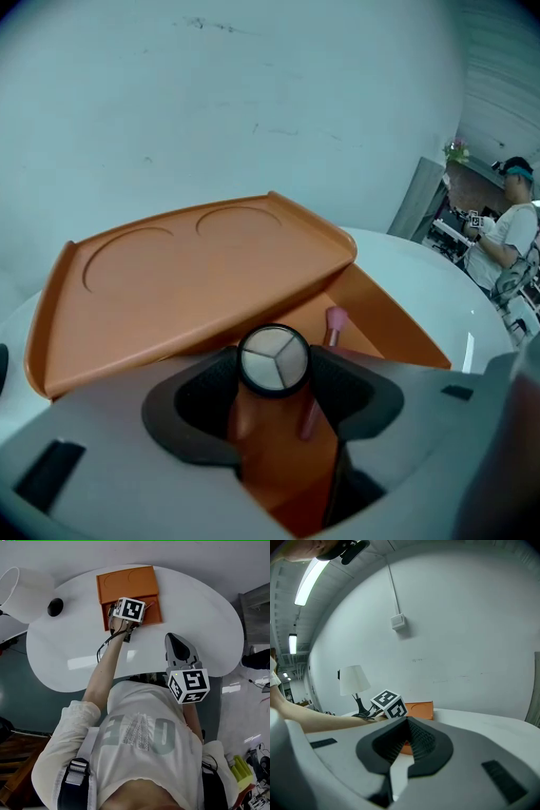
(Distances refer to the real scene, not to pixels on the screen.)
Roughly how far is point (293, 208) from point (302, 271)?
0.306 ft

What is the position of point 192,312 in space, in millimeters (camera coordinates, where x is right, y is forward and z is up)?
(-41, 78, -22)

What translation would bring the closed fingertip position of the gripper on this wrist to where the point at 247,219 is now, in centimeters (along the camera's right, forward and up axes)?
(-3.4, 4.3, 10.3)

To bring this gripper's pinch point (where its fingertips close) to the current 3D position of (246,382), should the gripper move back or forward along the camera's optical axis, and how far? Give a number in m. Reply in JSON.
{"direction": "back", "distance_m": 0.028}

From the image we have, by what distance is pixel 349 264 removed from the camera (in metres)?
0.132

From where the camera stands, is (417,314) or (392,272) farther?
(392,272)

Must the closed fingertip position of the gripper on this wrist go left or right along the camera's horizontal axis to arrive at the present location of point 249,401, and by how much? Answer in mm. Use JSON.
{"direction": "left", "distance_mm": 27}

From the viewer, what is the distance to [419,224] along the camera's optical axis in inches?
24.75

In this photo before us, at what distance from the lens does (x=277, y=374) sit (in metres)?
0.083

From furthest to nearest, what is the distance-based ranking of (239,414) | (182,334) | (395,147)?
(395,147) > (239,414) > (182,334)

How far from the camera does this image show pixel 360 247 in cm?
28.5

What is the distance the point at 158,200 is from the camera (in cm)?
19.3

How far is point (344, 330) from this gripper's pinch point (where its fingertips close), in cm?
7.5

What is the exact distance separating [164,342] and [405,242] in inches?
19.51

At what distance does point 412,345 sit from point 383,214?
730 millimetres

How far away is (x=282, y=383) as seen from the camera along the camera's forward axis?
3.15 inches

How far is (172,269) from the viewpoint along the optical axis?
97mm

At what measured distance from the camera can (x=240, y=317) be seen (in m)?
0.082

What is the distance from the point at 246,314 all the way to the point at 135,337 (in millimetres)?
59

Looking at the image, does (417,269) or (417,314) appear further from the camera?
(417,269)

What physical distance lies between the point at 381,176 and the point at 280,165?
42.4 centimetres

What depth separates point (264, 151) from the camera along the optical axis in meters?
0.225

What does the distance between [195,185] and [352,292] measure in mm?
250

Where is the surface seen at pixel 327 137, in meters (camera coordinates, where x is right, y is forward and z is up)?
(0.114, 0.258, 0.269)

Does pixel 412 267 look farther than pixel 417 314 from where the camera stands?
Yes

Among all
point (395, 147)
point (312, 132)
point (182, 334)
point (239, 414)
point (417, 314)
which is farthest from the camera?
point (395, 147)

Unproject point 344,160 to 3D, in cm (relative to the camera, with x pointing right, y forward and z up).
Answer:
(17.6, 31.7, 26.3)
